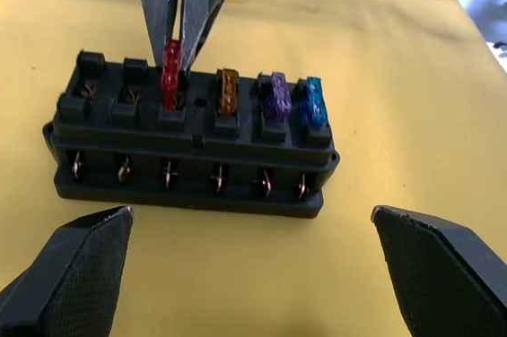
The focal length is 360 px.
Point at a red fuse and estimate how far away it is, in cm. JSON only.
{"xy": [172, 54], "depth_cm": 11.0}
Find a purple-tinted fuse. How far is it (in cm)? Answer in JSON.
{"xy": [276, 103], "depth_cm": 11.5}
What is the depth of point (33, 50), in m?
0.169
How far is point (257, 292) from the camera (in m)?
0.109
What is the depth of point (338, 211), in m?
0.132
